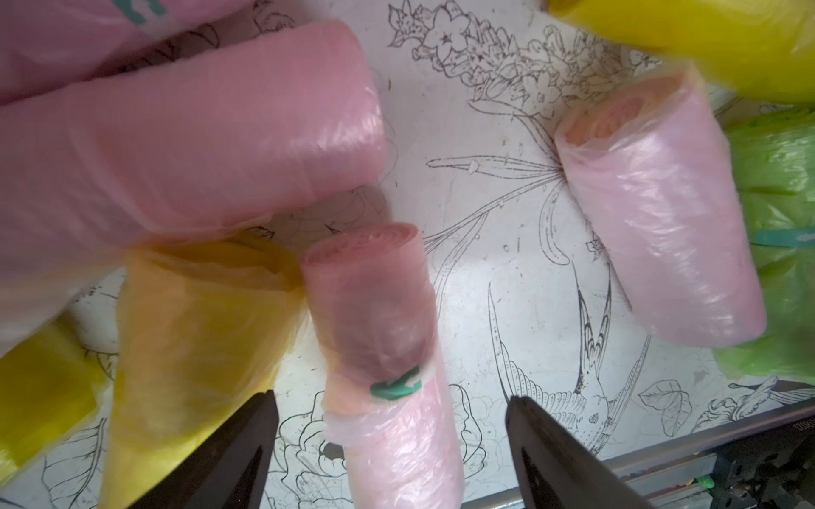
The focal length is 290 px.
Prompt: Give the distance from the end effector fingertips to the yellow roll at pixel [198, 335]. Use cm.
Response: 6.5 cm from the fingertips.

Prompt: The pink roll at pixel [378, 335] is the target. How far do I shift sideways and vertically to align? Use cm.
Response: It needs 0.6 cm to the left and 1.6 cm up.

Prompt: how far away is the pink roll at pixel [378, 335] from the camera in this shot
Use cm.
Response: 10.3 cm, roughly.

